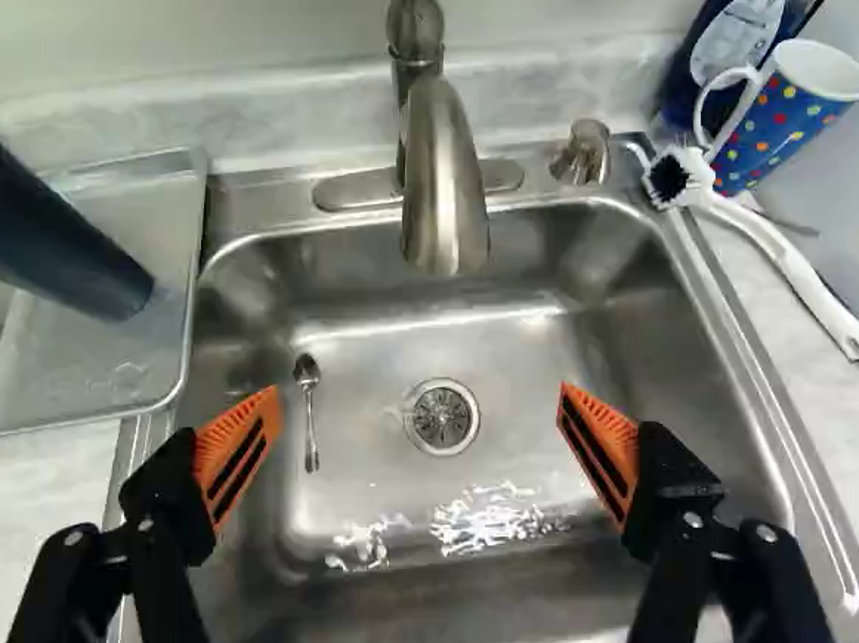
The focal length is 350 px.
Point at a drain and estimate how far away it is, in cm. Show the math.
Position in the image: (442, 416)
Endpoints: (441, 379), (441, 456)
Size in pixels = 456 − 379 = 77 px
Real size ≈ 11.1 cm
Depth = focal length × real size / size in pixels = 350 × 11.1 / 77 = 50.5 cm
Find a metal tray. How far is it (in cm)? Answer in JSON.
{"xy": [39, 364], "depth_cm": 34.5}
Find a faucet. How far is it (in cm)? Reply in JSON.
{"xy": [447, 241], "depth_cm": 18.4}
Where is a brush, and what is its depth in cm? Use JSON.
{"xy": [679, 178], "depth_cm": 39.6}
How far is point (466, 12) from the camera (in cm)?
37.6
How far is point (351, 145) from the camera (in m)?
0.47
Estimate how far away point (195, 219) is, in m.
0.41
